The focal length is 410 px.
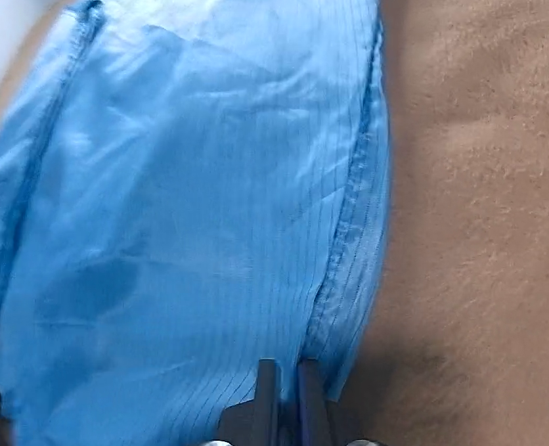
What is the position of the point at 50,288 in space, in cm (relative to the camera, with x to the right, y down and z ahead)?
(-14.2, 3.7, 22.5)

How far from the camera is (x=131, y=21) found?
0.354m

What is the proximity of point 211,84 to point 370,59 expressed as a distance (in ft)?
0.302

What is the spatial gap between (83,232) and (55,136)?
0.147m

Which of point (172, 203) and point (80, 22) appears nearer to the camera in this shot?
point (172, 203)

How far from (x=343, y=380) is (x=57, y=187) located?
25.6 centimetres

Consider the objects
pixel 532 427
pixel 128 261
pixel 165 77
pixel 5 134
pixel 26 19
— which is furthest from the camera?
pixel 26 19

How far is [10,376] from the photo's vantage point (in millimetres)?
215

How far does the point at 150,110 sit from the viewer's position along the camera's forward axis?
0.835 ft

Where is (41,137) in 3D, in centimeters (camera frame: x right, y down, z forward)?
(-21.8, -8.6, 33.0)

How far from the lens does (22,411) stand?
0.636 feet

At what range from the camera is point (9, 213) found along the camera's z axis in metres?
0.297

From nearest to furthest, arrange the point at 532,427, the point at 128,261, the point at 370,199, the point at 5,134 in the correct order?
the point at 532,427
the point at 370,199
the point at 128,261
the point at 5,134

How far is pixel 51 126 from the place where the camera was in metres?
0.335

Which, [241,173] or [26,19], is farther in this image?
[26,19]

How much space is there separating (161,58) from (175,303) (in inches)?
7.74

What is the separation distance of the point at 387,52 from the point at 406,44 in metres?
0.012

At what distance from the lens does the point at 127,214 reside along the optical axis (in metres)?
0.213

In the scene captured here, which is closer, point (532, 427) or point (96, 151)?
point (532, 427)

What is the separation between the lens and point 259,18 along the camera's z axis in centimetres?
24.0

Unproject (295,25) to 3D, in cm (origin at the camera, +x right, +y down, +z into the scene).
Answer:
(1.1, -11.8, 22.1)

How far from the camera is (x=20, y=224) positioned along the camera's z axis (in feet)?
0.960

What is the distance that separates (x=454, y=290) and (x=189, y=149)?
5.82 inches
